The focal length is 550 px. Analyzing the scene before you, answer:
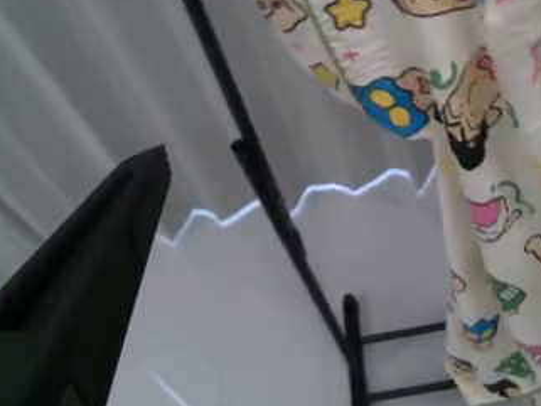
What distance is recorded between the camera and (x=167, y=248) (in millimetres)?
1779

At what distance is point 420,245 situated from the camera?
58.29 inches

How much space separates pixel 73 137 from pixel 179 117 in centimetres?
28.9

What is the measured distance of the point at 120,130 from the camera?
5.033 ft

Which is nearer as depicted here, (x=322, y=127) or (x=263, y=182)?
(x=263, y=182)

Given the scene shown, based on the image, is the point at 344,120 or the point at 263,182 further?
the point at 344,120

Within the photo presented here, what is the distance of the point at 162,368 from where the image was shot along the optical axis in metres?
1.516

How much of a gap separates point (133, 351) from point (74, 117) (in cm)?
65.2

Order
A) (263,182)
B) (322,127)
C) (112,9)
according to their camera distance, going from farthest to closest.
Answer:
1. (322,127)
2. (112,9)
3. (263,182)

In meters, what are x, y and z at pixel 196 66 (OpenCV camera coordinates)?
(-0.181, -0.343, 1.385)

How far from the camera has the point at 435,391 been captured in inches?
47.56

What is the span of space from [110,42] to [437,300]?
1019mm

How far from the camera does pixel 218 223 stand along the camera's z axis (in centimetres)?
178.0

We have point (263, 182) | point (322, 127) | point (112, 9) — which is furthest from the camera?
point (322, 127)

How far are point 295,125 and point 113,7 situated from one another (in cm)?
55.4

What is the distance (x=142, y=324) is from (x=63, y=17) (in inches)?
33.36

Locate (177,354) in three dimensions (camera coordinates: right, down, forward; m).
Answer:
(-0.242, 0.407, 1.526)

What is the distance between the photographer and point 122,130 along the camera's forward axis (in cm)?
153.5

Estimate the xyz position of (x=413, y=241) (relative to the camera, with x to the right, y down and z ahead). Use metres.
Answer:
(0.402, 0.108, 1.496)

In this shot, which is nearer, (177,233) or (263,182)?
(263,182)

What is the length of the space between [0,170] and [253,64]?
2.532 ft

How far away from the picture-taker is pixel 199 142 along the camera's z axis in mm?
1578

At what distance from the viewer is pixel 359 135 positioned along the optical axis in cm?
155.3
